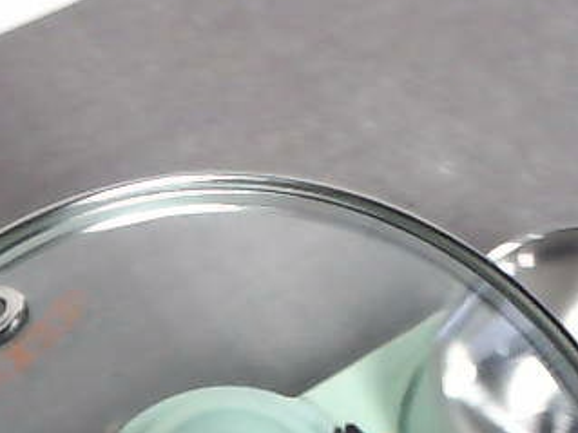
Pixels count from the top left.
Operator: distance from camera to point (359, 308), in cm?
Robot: 17.6 cm
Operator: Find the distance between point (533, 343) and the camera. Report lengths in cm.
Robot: 16.7 cm
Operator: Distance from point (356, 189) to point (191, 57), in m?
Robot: 0.165 m
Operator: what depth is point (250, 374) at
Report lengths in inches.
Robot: 6.7 in
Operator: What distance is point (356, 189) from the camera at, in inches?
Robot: 21.9 in
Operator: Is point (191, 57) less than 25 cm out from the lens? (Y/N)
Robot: N
